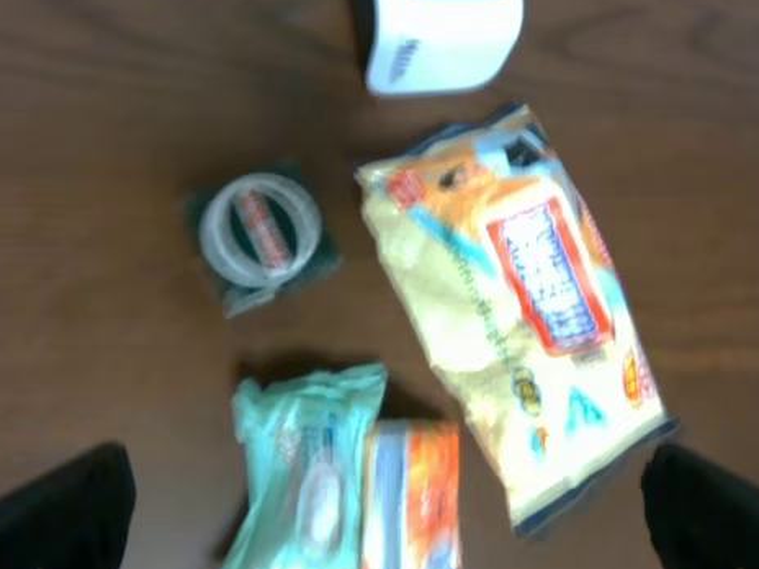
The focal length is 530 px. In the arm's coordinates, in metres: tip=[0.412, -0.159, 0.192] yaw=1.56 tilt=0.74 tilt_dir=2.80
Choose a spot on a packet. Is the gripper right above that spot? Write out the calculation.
Packet: pixel (494, 254)
Where the gripper would land: (281, 438)
Gap right in the picture: about 0.112 m
Gap up in the picture: about 0.098 m
Picture right, in the arm's axes = (cos(yaw), sin(yaw)) = (cos(1.56), sin(1.56)) = (0.011, 1.000)
Picture up, in the arm's axes = (-sin(yaw), cos(yaw)) = (-1.000, 0.011)
Move = gap right * picture right + gap up * picture up = 0.112 * (0.011, 1.000) + 0.098 * (-1.000, 0.011) = (-0.097, 0.113) m
Target = tip + move = (0.412, -0.159) + (-0.097, 0.113) = (0.315, -0.046) m
Length of the move = sqrt((-0.097)^2 + 0.113^2) = 0.149 m
Lined up (within 0.02 m)? 0.149 >= 0.02, so no
